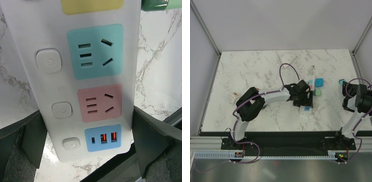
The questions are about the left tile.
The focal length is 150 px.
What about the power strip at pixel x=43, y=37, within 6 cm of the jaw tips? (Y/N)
N
